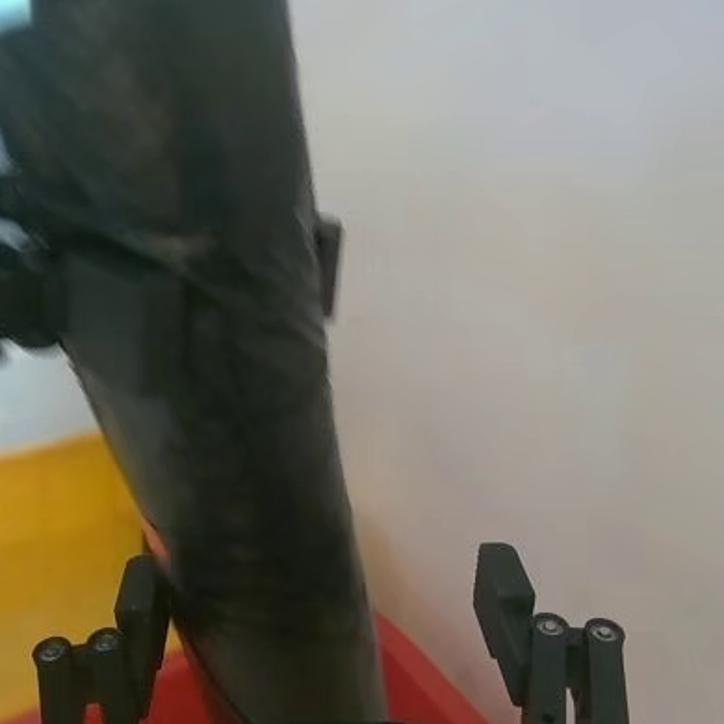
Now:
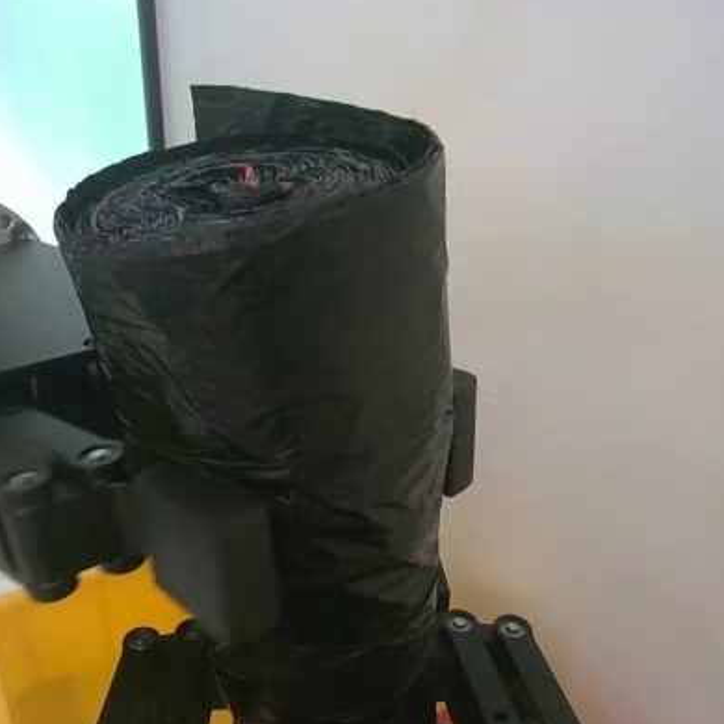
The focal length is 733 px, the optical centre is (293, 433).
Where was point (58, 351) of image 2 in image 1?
out of view
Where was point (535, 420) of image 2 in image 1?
[396, 343]
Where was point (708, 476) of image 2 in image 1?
[537, 393]
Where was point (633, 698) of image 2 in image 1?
[460, 592]
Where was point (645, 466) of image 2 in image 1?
[486, 385]
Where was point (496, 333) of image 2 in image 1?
[368, 259]
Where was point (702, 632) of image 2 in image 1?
[520, 530]
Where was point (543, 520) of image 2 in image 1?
[395, 435]
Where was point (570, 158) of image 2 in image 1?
[447, 98]
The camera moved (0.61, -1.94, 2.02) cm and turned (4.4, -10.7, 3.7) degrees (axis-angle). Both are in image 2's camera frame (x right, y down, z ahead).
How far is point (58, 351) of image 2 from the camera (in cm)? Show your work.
Same point in image 1: out of view, so can't triangulate
Estimated depth ≈ 12.7 cm
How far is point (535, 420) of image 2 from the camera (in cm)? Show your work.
Same point in image 1: (396, 343)
Lens distortion: small
Corrected for the turn = (396, 343) rotated by (-4.4, 10.7, -3.7) degrees = (535, 386)
Disparity in y = 386 - 420 = -34 px
Pixels from centre = 386 - 433 = -47 px
Depth = (focal length * move down - pixels from centre * move ahead) / disparity = (733 * (-1.94) - (-47) * 2.02) / (-34) = (-1422.02 - (-94.94)) / (-34) = -1327.08 / (-34) = 39.0 cm
